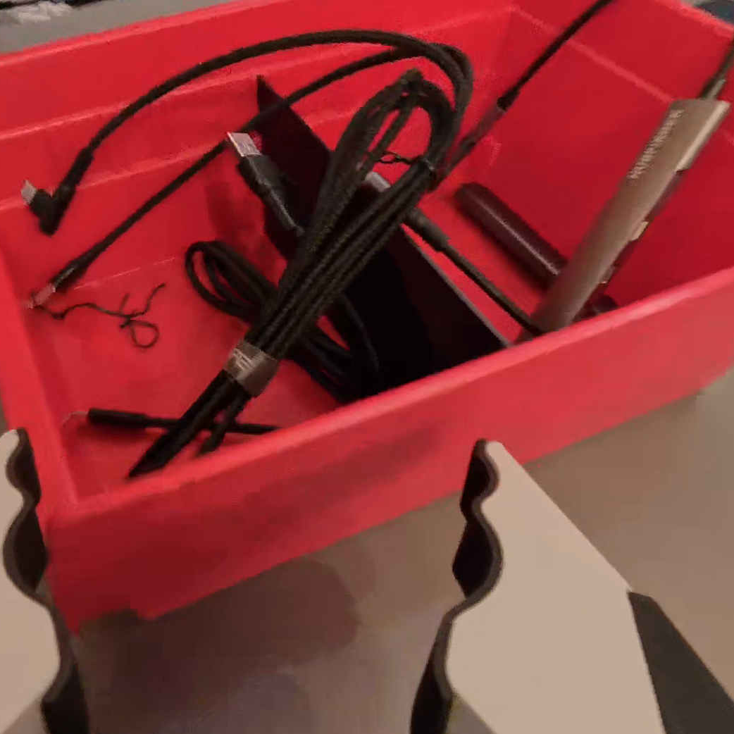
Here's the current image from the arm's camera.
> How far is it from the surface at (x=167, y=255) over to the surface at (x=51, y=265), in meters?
I get 0.059 m.
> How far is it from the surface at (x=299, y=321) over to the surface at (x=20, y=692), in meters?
I get 0.137 m.
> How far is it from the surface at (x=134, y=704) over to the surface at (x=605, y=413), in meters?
I get 0.202 m.
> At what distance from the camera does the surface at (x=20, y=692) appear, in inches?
That's 2.2 in.
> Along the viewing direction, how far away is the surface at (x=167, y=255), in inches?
About 11.8 in from the camera.
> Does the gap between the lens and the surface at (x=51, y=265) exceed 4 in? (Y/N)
Y
